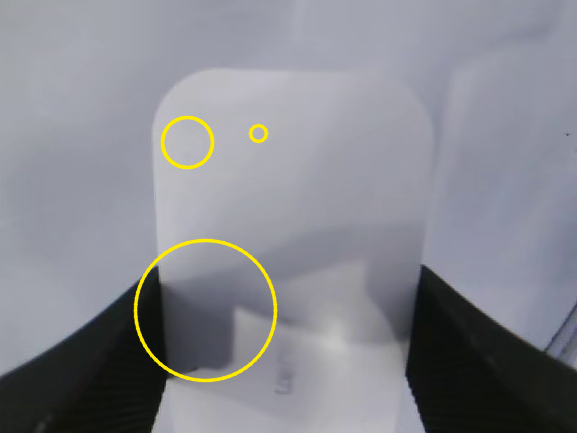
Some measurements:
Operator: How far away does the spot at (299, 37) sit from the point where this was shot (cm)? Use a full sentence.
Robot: The spot at (299, 37) has a depth from the camera of 21.7 centimeters.
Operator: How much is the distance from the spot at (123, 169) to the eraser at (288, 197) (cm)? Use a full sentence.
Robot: The distance from the spot at (123, 169) to the eraser at (288, 197) is 15.0 centimeters.
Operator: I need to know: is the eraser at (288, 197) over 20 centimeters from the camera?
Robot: No
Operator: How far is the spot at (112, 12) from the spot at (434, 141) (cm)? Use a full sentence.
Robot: A straight line from the spot at (112, 12) to the spot at (434, 141) would be 16.9 centimeters long.
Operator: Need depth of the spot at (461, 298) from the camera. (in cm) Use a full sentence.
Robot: The distance from the camera to the spot at (461, 298) is 9.9 centimeters.
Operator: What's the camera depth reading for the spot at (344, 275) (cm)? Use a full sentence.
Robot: The spot at (344, 275) lies at roughly 10.3 centimeters from the camera.
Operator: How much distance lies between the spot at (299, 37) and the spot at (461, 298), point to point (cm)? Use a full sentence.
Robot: The distance of the spot at (299, 37) from the spot at (461, 298) is about 15.9 centimeters.
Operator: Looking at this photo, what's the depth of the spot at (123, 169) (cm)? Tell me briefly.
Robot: The spot at (123, 169) sits 22.2 centimeters from the camera.
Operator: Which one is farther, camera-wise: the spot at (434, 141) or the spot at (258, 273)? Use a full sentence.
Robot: Of the two, the spot at (434, 141) and the spot at (258, 273), the farther is the spot at (434, 141).
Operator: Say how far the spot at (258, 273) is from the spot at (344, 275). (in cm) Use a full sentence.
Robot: Going straight from the spot at (258, 273) to the spot at (344, 275) covers 2.0 centimeters.
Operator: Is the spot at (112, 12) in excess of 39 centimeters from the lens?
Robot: No
